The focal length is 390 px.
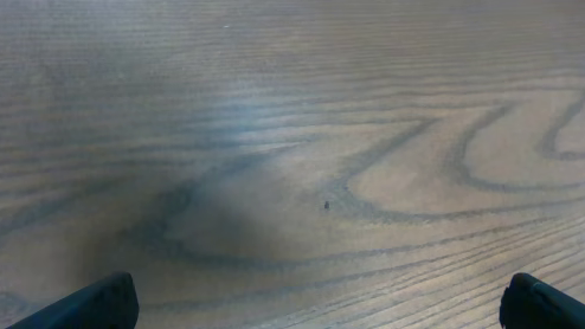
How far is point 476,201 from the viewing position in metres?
0.27

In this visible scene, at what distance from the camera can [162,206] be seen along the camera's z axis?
215 millimetres

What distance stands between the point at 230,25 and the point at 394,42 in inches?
5.11

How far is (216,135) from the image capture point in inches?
9.36

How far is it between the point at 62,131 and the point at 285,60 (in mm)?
144

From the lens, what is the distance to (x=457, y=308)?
233mm

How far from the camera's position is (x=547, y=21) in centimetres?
36.5

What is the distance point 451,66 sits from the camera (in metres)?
0.31

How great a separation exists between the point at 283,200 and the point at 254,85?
0.264 feet

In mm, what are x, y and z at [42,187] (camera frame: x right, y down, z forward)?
(-128, 12, 205)

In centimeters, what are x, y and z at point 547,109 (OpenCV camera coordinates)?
(22.2, -4.8, 31.8)

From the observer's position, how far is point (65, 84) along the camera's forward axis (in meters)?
0.23

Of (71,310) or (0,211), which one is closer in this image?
(71,310)

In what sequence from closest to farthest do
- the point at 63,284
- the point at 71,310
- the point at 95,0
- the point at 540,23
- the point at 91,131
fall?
the point at 71,310
the point at 63,284
the point at 91,131
the point at 95,0
the point at 540,23

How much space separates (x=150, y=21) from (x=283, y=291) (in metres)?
0.19

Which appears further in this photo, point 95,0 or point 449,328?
point 95,0

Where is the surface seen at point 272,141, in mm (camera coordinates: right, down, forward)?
(-12, -15, 246)

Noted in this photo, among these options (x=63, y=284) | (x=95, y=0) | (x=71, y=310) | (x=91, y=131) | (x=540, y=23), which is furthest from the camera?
(x=540, y=23)

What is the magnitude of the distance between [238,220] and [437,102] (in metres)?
0.18

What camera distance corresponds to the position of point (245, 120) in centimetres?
24.7

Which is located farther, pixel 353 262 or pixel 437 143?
pixel 437 143

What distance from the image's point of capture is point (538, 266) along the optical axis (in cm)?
25.8

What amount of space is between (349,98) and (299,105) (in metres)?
0.04
